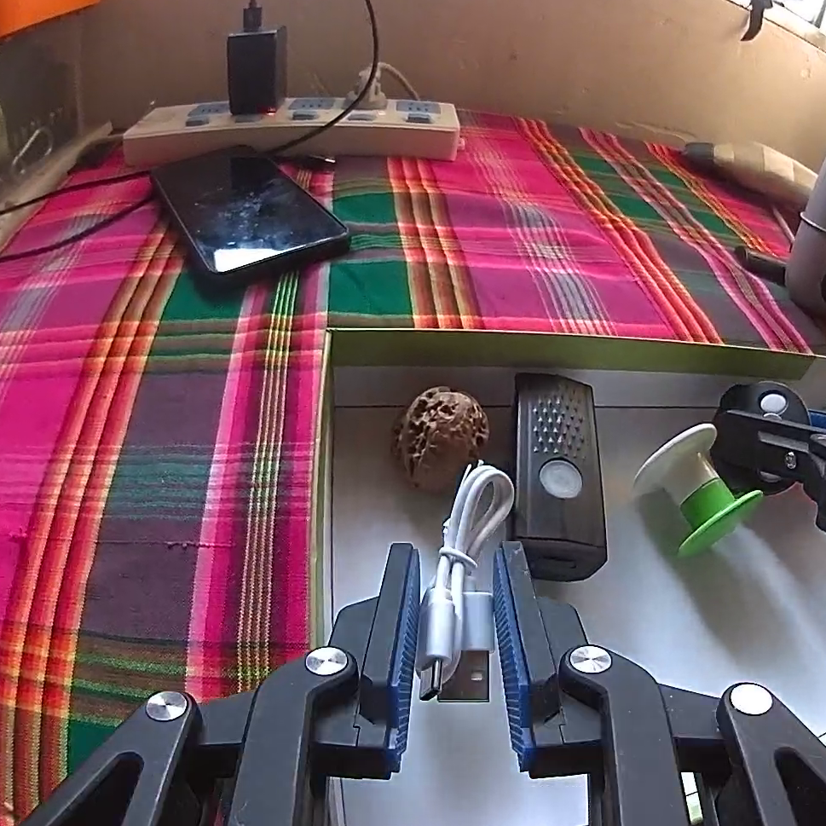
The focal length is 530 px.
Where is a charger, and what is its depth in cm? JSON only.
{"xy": [257, 69], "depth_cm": 29.0}
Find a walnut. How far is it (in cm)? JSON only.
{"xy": [438, 436], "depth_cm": 14.9}
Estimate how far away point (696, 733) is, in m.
0.062
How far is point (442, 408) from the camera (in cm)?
15.1
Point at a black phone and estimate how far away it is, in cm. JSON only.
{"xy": [251, 222], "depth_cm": 24.0}
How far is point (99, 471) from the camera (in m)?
0.150
